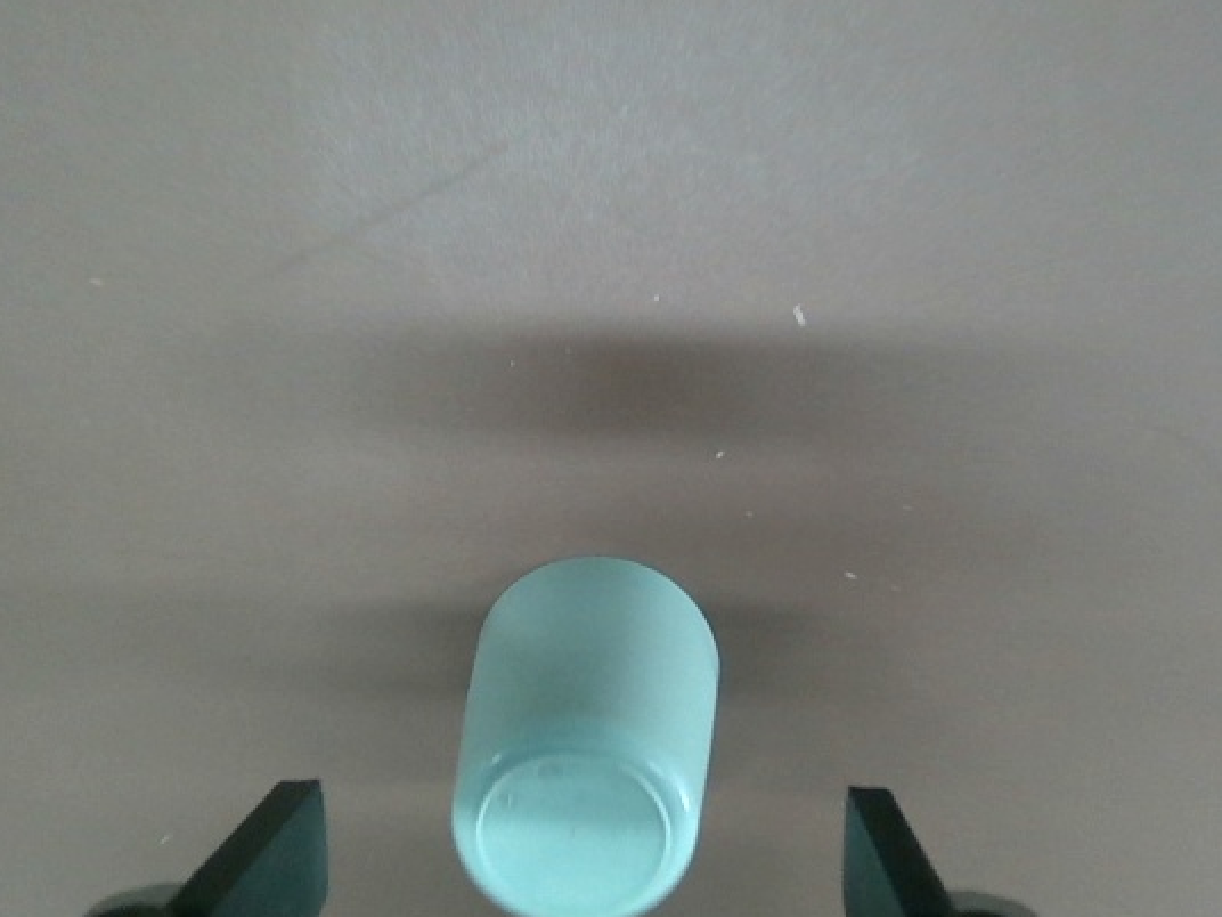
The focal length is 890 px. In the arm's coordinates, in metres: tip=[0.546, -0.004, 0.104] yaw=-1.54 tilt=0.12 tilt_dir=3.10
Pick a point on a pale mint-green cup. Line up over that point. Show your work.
Pale mint-green cup: at (584, 772)
Spot straight below the gripper: (604, 717)
Error right in the picture ~ -0.004 m
Error up in the picture ~ -0.008 m
Picture right, in the arm's axes = (cos(yaw), sin(yaw)) = (cos(-1.54), sin(-1.54)) = (0.031, -1.000)
Picture up, in the arm's axes = (-sin(yaw), cos(yaw)) = (1.000, 0.031)
Move = error right * picture right + error up * picture up = -0.004 * (0.031, -1.000) + (-0.008) * (1.000, 0.031) = (-0.008, 0.004) m
Target = tip + move = (0.546, -0.004) + (-0.008, 0.004) = (0.538, 0.000) m
Length of the move = sqrt((-0.008)**2 + 0.004**2) = 0.009 m
Lined up to begin with (within 0.02 m)? 0.009 < 0.02, so yes
